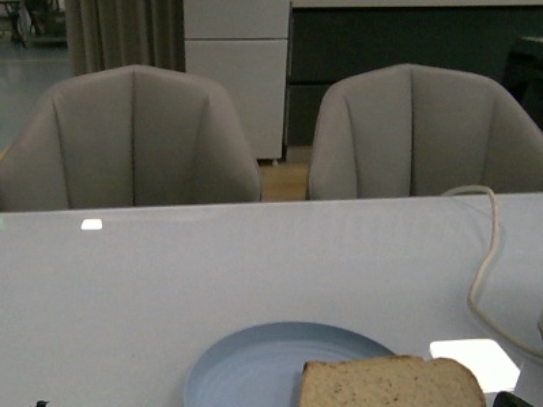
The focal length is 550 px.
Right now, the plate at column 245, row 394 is 37.8 cm from the gripper tips.
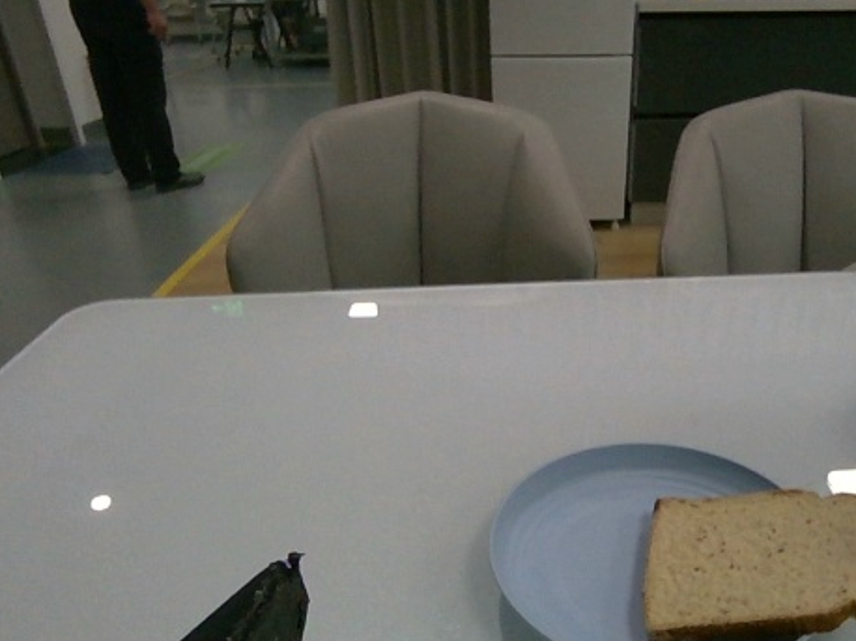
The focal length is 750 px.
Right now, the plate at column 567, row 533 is 38.5 cm from the gripper tips.
